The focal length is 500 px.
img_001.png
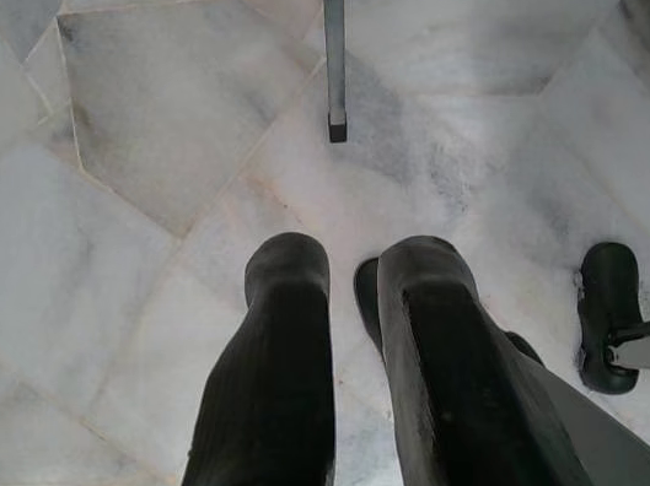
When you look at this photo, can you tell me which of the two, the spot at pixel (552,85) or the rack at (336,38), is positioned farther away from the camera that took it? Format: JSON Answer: {"value": "spot at pixel (552,85)"}
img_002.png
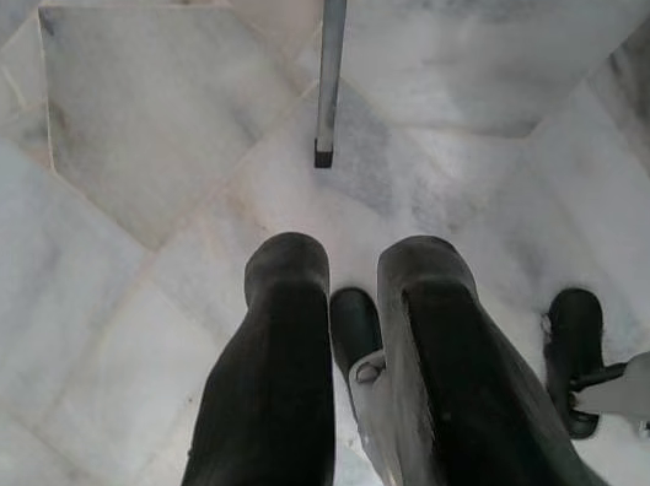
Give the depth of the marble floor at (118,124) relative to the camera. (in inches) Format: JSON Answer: {"value_in": 24.2}
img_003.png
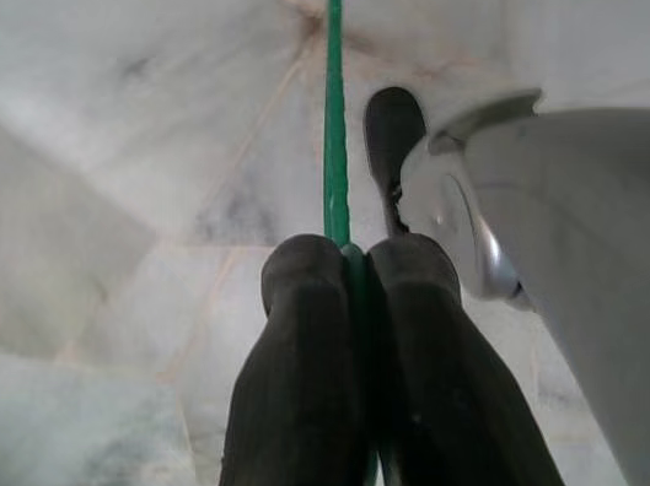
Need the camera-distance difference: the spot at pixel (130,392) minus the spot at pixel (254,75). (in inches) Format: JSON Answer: {"value_in": 3.5}
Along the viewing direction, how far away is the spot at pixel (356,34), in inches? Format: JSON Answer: {"value_in": 22.0}
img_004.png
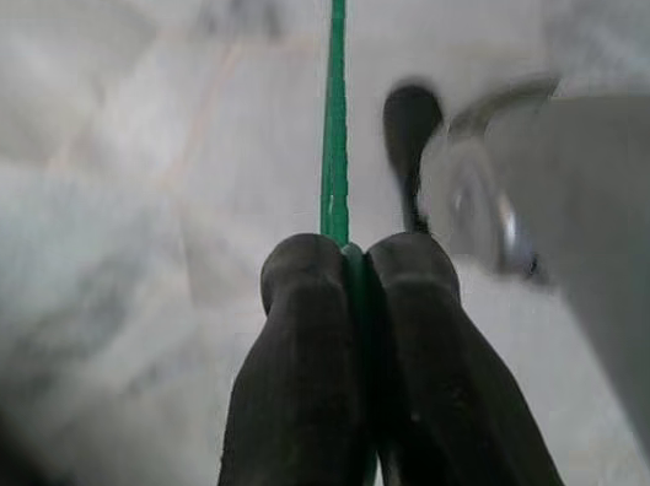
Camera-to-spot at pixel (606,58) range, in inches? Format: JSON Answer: {"value_in": 22.3}
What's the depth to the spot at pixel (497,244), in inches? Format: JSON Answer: {"value_in": 9.1}
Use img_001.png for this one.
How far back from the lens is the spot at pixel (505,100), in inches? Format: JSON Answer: {"value_in": 24.6}
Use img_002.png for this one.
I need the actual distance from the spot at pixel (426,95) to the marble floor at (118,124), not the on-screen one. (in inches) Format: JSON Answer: {"value_in": 15.3}
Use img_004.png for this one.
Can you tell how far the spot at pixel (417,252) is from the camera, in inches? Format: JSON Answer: {"value_in": 3.4}
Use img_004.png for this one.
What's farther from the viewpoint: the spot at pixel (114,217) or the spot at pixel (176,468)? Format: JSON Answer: {"value": "spot at pixel (176,468)"}
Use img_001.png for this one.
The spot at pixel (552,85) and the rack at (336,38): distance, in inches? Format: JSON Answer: {"value_in": 12.3}
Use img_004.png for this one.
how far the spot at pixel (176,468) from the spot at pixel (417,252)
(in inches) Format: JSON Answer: {"value_in": 31.8}
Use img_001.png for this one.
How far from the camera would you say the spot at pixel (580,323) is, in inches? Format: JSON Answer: {"value_in": 24.8}
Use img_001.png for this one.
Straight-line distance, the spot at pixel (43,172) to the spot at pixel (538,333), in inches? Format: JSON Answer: {"value_in": 26.5}
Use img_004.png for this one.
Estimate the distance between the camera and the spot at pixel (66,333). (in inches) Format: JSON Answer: {"value_in": 27.3}
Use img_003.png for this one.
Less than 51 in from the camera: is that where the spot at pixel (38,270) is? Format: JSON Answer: {"value": true}
